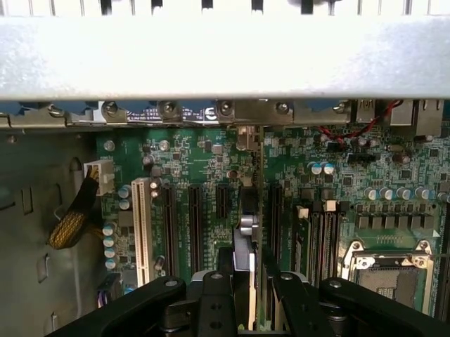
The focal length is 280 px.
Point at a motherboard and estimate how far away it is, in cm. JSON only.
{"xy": [354, 208], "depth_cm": 21.9}
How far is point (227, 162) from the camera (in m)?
0.212
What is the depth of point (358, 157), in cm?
20.6
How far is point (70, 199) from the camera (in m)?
0.189
